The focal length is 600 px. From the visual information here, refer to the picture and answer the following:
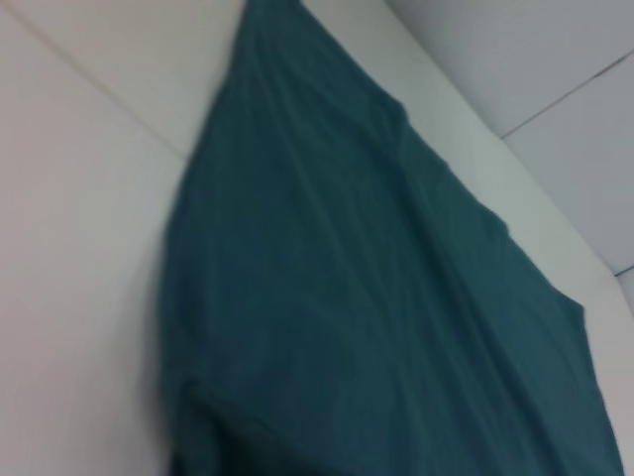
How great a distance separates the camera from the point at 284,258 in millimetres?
315

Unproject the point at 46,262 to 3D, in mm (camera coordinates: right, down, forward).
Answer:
(-91, 7, 209)

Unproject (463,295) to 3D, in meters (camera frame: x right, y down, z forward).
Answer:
(0.114, 0.040, 0.454)

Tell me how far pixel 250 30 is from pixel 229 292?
0.221 meters

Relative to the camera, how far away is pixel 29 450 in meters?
0.174

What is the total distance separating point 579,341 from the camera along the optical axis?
2.128 feet

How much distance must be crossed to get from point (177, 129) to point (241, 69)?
87 millimetres

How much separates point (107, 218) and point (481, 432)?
0.864 ft

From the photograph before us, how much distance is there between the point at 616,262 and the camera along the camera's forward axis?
3.446 ft

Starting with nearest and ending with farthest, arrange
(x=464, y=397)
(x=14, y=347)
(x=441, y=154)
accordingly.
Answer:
(x=14, y=347)
(x=464, y=397)
(x=441, y=154)

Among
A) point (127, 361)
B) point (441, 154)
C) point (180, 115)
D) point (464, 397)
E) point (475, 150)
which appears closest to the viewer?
point (127, 361)

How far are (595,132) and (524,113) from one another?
11.1cm

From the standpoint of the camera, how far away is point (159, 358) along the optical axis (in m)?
0.226

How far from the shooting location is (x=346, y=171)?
428mm

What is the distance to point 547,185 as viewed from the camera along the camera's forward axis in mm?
954

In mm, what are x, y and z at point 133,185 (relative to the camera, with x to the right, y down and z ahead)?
(-76, -24, 261)

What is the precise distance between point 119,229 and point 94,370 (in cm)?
6.2

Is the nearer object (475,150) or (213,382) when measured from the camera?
(213,382)

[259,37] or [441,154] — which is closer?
[259,37]

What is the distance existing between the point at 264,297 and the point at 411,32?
0.624m

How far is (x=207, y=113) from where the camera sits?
1.101 feet

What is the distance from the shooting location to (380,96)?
0.553 m

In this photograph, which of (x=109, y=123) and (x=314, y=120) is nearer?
(x=109, y=123)
